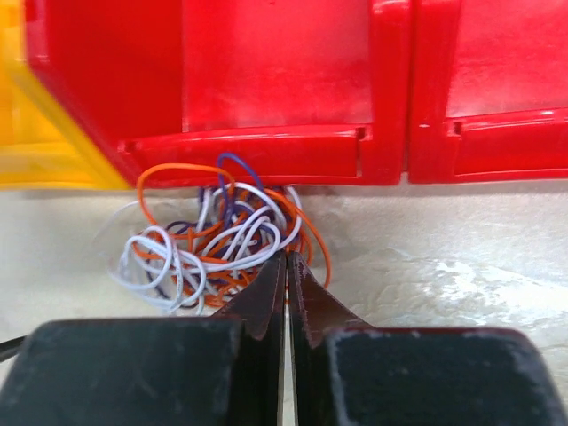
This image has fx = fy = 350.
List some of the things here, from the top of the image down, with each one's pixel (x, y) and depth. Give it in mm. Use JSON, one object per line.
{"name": "red plastic bin", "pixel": [304, 91], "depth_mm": 165}
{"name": "red plastic bin", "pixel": [489, 98], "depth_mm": 144}
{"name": "yellow plastic bin", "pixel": [41, 145], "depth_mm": 159}
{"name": "tangled wire bundle", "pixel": [182, 264], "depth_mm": 142}

